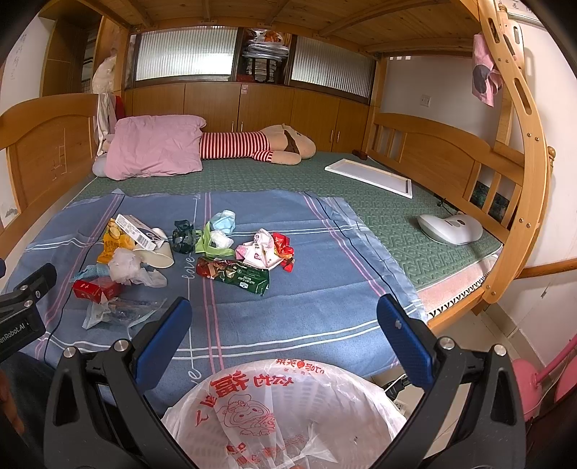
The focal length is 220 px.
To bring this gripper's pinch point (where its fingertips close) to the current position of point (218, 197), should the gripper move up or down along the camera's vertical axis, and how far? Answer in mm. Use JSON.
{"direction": "up", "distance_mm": 160}

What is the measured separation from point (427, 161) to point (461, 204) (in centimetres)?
36.2

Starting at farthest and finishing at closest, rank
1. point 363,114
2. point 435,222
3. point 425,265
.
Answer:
point 363,114
point 435,222
point 425,265

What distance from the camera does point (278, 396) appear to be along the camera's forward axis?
0.251 meters

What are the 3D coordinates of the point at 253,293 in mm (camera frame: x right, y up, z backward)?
(-60, -109, -398)

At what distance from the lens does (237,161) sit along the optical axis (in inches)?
44.50

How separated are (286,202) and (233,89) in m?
1.075

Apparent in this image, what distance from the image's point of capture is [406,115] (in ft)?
4.048

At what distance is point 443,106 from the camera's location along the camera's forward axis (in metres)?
0.976

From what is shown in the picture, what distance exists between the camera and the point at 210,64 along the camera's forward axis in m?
1.148

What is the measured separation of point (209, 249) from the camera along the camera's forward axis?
448 mm

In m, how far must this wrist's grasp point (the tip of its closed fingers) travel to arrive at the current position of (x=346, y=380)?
0.178

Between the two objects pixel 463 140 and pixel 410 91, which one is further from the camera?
pixel 410 91

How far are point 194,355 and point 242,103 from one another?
4.951 feet

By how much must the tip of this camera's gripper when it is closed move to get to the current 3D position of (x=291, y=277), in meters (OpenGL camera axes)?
(0.011, -0.051, -0.316)

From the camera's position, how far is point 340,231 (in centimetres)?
62.0

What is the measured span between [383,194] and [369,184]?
127 millimetres

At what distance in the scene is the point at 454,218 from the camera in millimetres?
737

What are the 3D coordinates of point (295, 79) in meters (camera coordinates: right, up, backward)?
(0.075, 1.136, -1.347)

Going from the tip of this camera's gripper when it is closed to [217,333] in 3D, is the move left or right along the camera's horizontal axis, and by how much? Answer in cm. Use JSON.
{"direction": "left", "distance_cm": 10.7}

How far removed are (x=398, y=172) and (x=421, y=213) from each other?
70.1 cm

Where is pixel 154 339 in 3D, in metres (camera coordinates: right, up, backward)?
(-0.051, -0.041, -0.069)

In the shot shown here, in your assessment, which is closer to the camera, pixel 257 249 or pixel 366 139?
pixel 257 249

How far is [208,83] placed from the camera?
3.851 ft

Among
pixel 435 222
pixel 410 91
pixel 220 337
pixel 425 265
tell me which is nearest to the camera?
pixel 220 337

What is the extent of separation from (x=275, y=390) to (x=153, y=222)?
0.530 meters

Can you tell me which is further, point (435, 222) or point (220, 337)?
point (435, 222)
